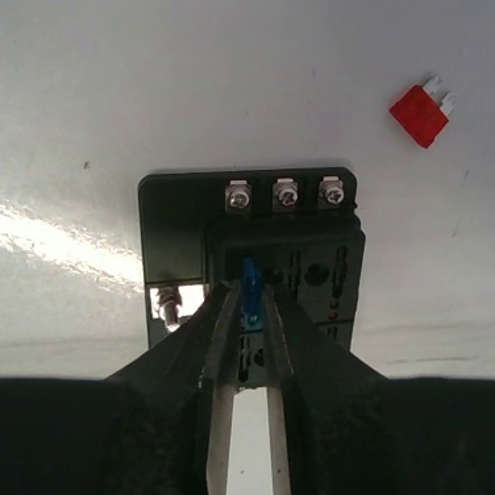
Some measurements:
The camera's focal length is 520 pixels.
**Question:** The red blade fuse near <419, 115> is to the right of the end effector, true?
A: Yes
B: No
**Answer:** A

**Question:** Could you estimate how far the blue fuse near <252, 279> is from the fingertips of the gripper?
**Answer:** 0.6 cm

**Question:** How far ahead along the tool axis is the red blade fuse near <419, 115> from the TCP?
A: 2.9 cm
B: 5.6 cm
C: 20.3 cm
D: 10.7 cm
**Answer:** B

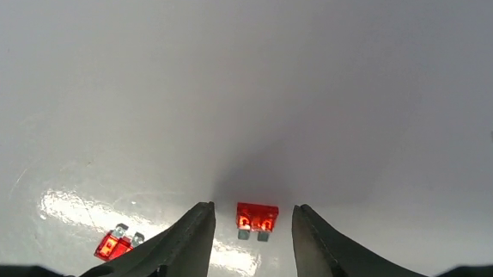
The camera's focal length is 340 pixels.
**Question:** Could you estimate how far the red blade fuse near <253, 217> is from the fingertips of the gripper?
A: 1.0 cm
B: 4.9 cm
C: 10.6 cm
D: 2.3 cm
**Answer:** A

